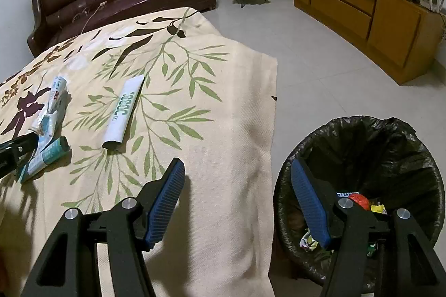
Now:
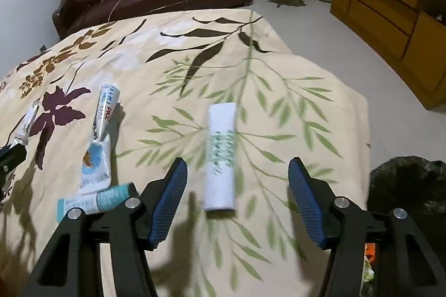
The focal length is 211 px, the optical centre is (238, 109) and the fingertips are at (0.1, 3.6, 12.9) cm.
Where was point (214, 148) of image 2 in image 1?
[118, 105]
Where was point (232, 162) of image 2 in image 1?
[127, 112]
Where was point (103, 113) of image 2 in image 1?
[52, 95]
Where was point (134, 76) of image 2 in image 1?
[83, 72]
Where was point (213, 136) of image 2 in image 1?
[120, 98]
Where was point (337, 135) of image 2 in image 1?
[222, 85]
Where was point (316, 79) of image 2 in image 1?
[216, 47]
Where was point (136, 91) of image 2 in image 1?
[82, 82]
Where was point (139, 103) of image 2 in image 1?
[82, 89]
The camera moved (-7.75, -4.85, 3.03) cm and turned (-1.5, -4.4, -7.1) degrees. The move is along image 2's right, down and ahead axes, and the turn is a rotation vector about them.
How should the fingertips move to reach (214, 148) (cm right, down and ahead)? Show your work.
Same point in image 1: (118, 105)
Lens distortion: too large to triangulate
Estimated depth ≈ 14.6 cm
Right of the camera = (x - centre x) * depth / focal length = (214 - 238) * 14.6 / 211 = -1.7 cm
Down from the camera = (y - centre y) * depth / focal length = (148 - 109) * 14.6 / 211 = 2.7 cm
Offset = (right, down, depth) - fingertips = (-1.7, 2.7, 14.6) - (0.1, 3.6, 12.9) = (-1.8, -0.9, 1.7) cm
Between the fingers? no
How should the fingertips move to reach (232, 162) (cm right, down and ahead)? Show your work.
Same point in image 1: (127, 112)
Lens distortion: too large to triangulate
Estimated depth ≈ 14.0 cm
Right of the camera = (x - centre x) * depth / focal length = (232 - 238) * 14.0 / 211 = -0.4 cm
Down from the camera = (y - centre y) * depth / focal length = (162 - 109) * 14.0 / 211 = 3.5 cm
Offset = (right, down, depth) - fingertips = (-0.4, 3.5, 14.0) - (0.1, 3.6, 12.9) = (-0.5, -0.1, 1.1) cm
Between the fingers? maybe
